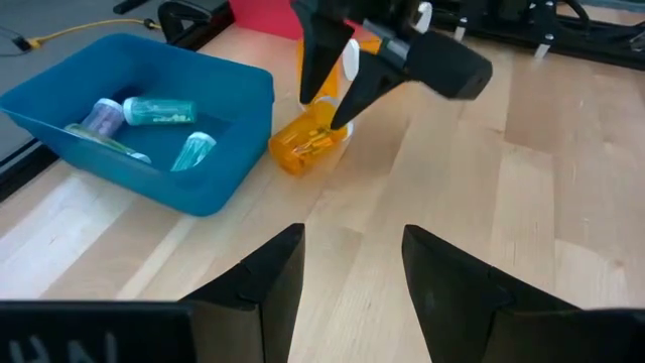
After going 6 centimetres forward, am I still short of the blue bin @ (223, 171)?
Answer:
Yes.
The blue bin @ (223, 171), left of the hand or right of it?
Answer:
left
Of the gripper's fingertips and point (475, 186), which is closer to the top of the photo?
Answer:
Point (475, 186).
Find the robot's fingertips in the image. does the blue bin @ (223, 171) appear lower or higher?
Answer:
Higher.
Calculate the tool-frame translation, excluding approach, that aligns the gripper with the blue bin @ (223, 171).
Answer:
Left: 8.9 centimetres, down: 2.0 centimetres.
